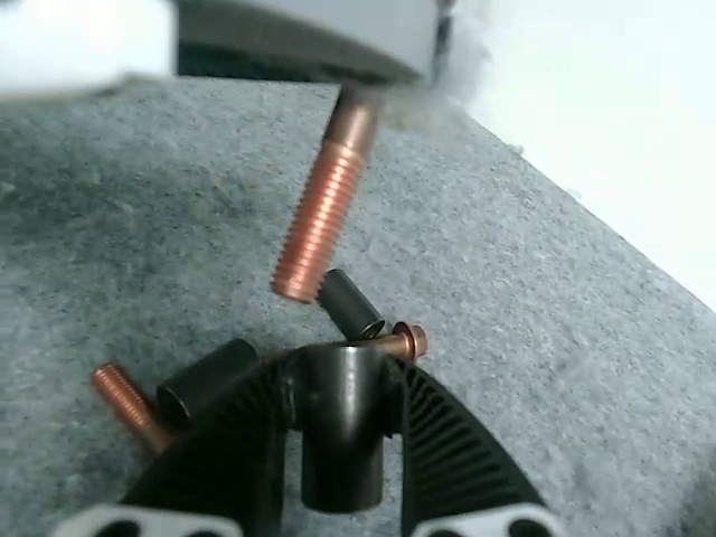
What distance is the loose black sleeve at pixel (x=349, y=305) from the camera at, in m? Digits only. 0.225
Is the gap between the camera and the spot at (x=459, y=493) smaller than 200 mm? Yep.
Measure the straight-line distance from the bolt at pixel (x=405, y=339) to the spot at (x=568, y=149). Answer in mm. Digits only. 287
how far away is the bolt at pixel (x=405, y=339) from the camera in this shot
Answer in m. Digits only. 0.225
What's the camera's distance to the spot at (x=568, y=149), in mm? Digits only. 429
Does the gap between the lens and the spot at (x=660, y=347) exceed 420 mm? Nope.
